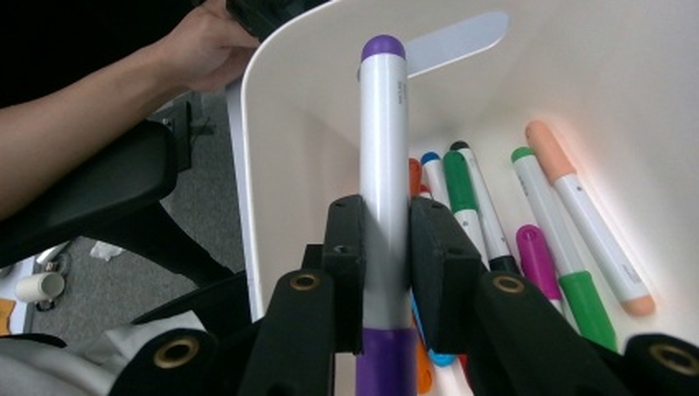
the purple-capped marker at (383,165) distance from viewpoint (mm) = 95
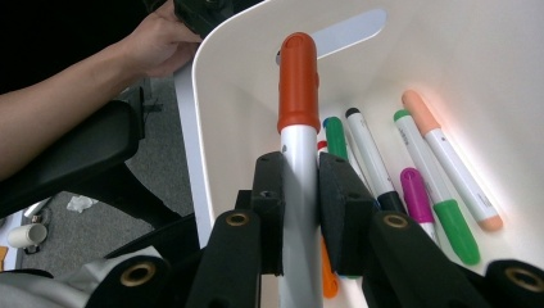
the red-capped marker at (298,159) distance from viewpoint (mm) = 100
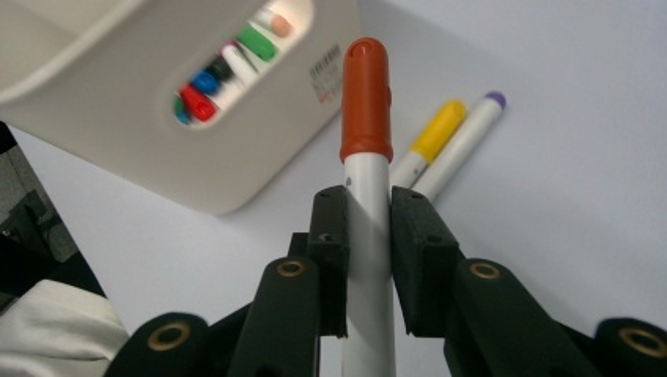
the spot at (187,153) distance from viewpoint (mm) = 167
